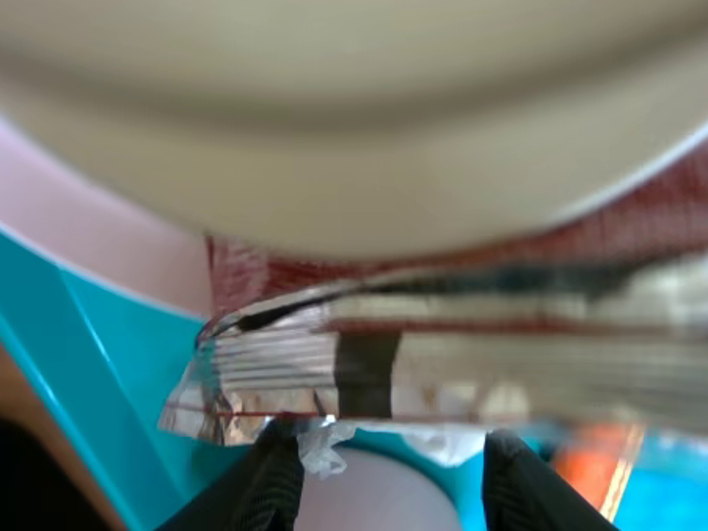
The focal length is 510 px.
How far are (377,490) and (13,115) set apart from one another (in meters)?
0.139

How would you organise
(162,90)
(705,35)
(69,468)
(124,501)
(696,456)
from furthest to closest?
(69,468), (124,501), (696,456), (162,90), (705,35)

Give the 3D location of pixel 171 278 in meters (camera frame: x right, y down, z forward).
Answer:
(-0.044, 0.003, 0.129)

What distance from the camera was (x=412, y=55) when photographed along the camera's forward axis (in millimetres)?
104

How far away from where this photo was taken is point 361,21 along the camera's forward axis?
0.336ft

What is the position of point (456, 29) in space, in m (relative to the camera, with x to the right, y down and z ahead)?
(0.020, -0.047, 0.100)

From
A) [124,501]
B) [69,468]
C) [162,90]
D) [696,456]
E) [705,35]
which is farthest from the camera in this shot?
[69,468]

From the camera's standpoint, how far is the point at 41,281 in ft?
0.497

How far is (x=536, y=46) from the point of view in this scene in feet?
0.324

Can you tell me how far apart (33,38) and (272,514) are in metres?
0.105

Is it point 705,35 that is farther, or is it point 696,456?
point 696,456

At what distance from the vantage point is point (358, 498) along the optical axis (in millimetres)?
157

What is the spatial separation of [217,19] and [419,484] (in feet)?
0.500

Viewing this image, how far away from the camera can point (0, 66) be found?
0.366 ft

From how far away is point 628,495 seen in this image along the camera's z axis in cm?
18.3

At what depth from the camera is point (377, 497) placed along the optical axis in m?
0.159

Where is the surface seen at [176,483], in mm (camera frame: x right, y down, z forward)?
(-70, 87, 208)

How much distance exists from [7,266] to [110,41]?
0.072m

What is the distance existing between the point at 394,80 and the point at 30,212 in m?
0.086

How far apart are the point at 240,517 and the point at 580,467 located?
4.99 inches

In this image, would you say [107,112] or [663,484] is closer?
[107,112]

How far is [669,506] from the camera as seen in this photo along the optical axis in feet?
0.604

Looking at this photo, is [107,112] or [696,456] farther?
[696,456]
